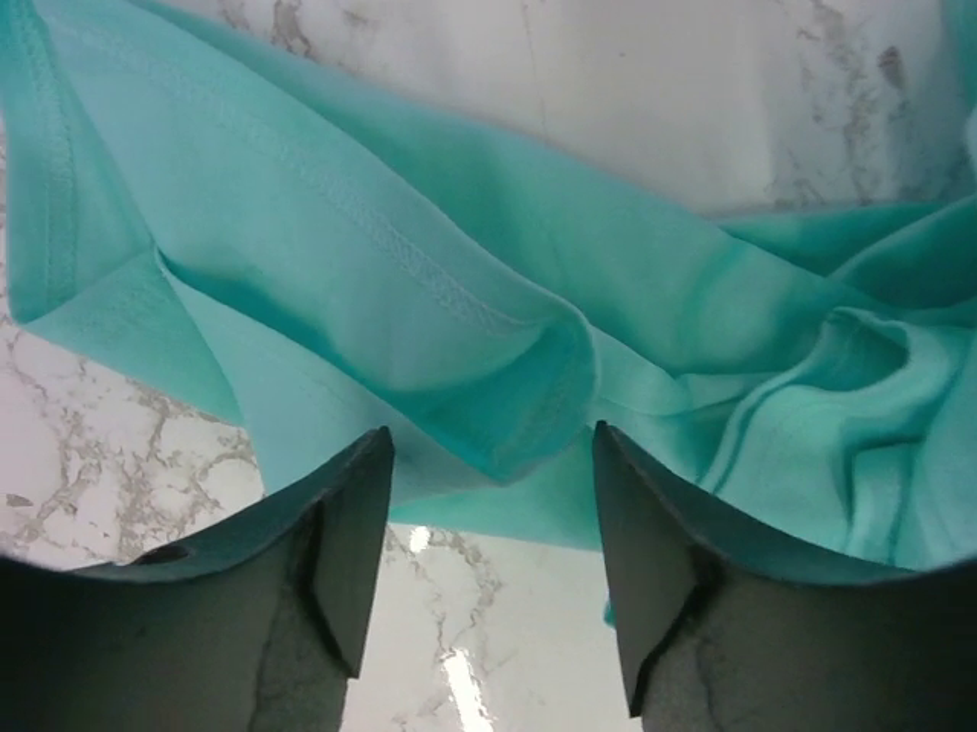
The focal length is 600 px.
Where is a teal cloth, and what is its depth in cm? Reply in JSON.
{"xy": [324, 258], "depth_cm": 16.3}
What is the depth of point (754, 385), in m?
0.18
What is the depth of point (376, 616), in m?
0.24
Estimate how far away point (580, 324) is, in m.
0.15
